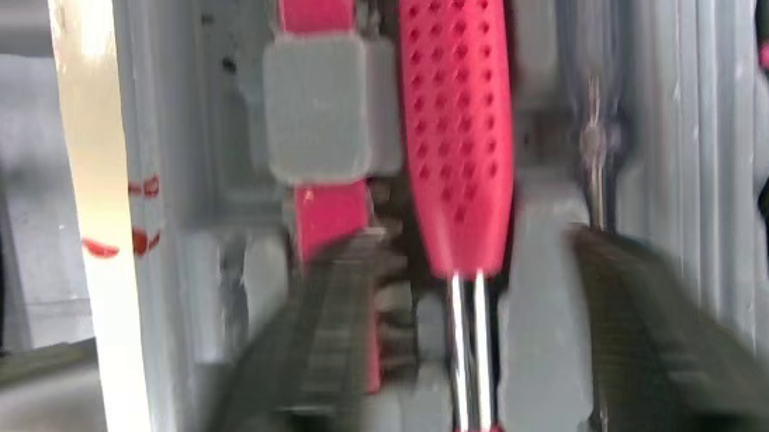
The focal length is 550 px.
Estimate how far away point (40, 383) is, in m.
0.237
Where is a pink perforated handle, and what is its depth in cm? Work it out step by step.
Location: (454, 66)
Edge pixels: (403, 76), (507, 69)
Size in pixels = sqrt((507 - 403)^2 + (76 - 69)^2) = 104 px
Real size ≈ 2.1 cm
Depth = focal length * real size / size in pixels = 550 * 2.1 / 104 = 11.1 cm
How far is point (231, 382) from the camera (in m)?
0.066
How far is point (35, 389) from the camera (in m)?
0.235
